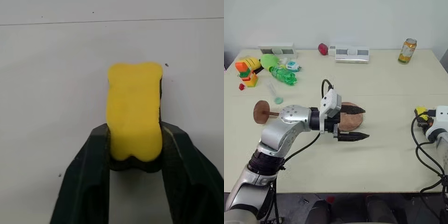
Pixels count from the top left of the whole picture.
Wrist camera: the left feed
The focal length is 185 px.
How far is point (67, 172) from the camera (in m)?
0.06
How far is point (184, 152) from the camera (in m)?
0.07
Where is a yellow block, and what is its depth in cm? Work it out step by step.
Location: (134, 112)
Edge pixels: (106, 112), (159, 112)
Apparent size = 159 - 106 = 53 px
Real size ≈ 2.6 cm
Depth = focal length * real size / apparent size = 185 * 2.6 / 53 = 9.1 cm
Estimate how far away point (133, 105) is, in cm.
9.4
